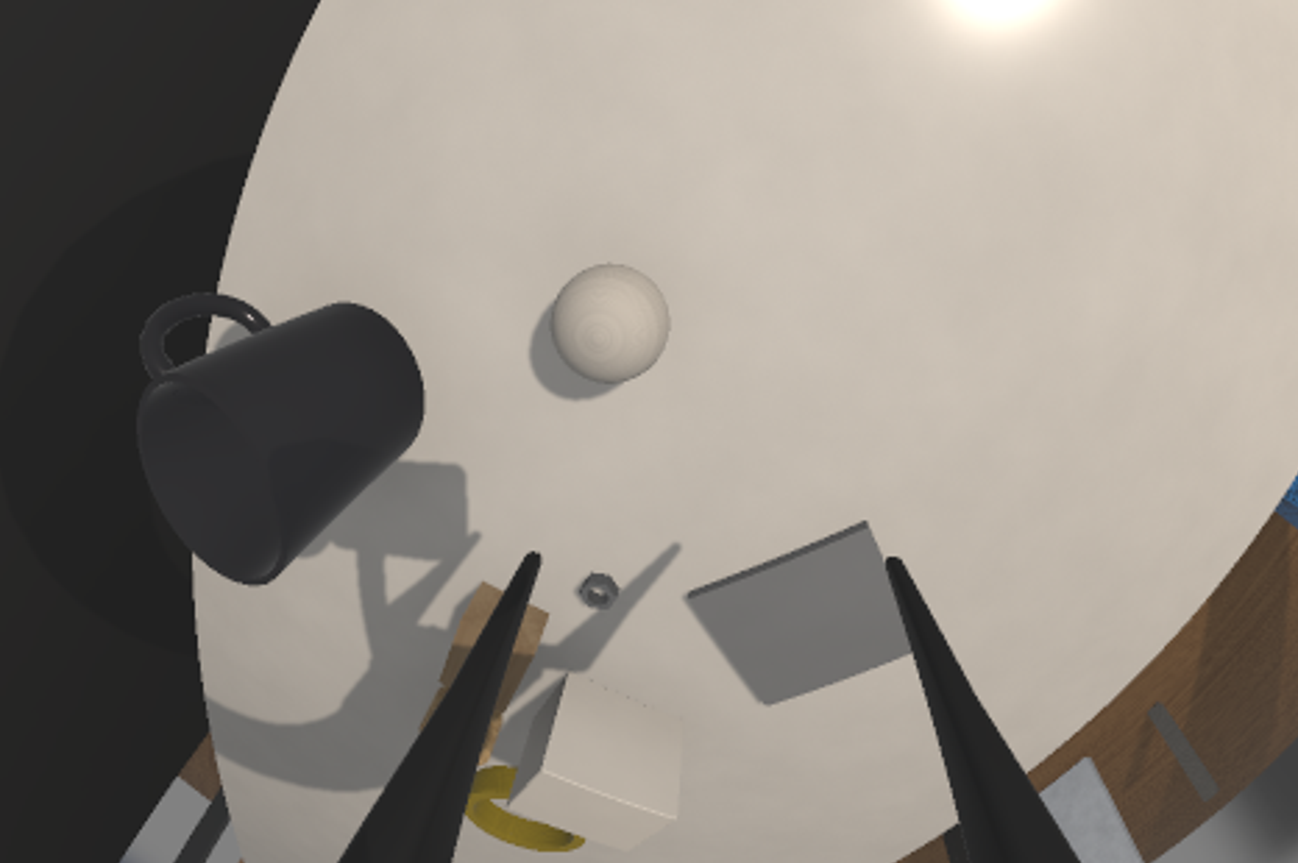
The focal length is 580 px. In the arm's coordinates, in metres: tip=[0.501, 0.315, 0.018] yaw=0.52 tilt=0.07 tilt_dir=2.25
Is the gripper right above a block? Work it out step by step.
Block: pixel (474, 624)
Spot straight below the gripper: (718, 408)
Offset right in the image ≈ -0.113 m
Offset up in the image ≈ -0.102 m
Image right, in the arm's axes = (cos(yaw), sin(yaw)) = (cos(0.52), sin(0.52)) = (0.868, 0.497)
Image up, in the arm's axes = (-sin(yaw), cos(yaw)) = (-0.497, 0.868)
Move = offset right × image right + offset up × image up = -0.113 × (0.868, 0.497) + (-0.102) × (-0.497, 0.868) = (-0.047, -0.145) m
Target = tip + move = (0.501, 0.315) + (-0.047, -0.145) = (0.454, 0.170) m
Length of the move = √((-0.047)² + (-0.145)²) = 0.152 m
Lined up (within 0.02 m)? 0.152 ≥ 0.02, so no
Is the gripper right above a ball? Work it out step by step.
Ball: pixel (611, 324)
Spot straight below the gripper: (718, 408)
Offset right in the image ≈ -0.035 m
Offset up in the image ≈ 0.044 m
Image right, in the arm's axes = (cos(yaw), sin(yaw)) = (cos(0.52), sin(0.52)) = (0.868, 0.497)
Image up, in the arm's axes = (-sin(yaw), cos(yaw)) = (-0.497, 0.868)
Move = offset right × image right + offset up × image up = -0.035 × (0.868, 0.497) + 0.044 × (-0.497, 0.868) = (-0.052, 0.021) m
Target = tip + move = (0.501, 0.315) + (-0.052, 0.021) = (0.449, 0.336) m
Length of the move = √((-0.052)² + 0.021²) = 0.056 m
Lined up (within 0.02 m)? 0.056 ≥ 0.02, so no
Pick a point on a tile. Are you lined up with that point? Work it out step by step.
Tile: pixel (806, 616)
Spot straight below the gripper: (718, 408)
Offset right in the image ≈ 0.045 m
Offset up in the image ≈ -0.106 m
Image right, in the arm's axes = (cos(yaw), sin(yaw)) = (cos(0.52), sin(0.52)) = (0.868, 0.497)
Image up, in the arm's axes = (-sin(yaw), cos(yaw)) = (-0.497, 0.868)
Move = offset right × image right + offset up × image up = 0.045 × (0.868, 0.497) + (-0.106) × (-0.497, 0.868) = (0.092, -0.070) m
Target = tip + move = (0.501, 0.315) + (0.092, -0.070) = (0.593, 0.245) m
Length of the move = √(0.092² + (-0.070)²) = 0.116 m
Lined up (within 0.02 m)? 0.116 ≥ 0.02, so no
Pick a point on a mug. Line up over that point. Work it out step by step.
Mug: pixel (293, 416)
Spot straight below the gripper: (718, 408)
Offset right in the image ≈ -0.136 m
Offset up in the image ≈ 0.024 m
Image right, in the arm's axes = (cos(yaw), sin(yaw)) = (cos(0.52), sin(0.52)) = (0.868, 0.497)
Image up, in the arm's axes = (-sin(yaw), cos(yaw)) = (-0.497, 0.868)
Move = offset right × image right + offset up × image up = -0.136 × (0.868, 0.497) + 0.024 × (-0.497, 0.868) = (-0.130, -0.047) m
Target = tip + move = (0.501, 0.315) + (-0.130, -0.047) = (0.371, 0.268) m
Length of the move = √((-0.130)² + (-0.047)²) = 0.138 m
Lined up already (within 0.02 m)? 0.138 ≥ 0.02, so no
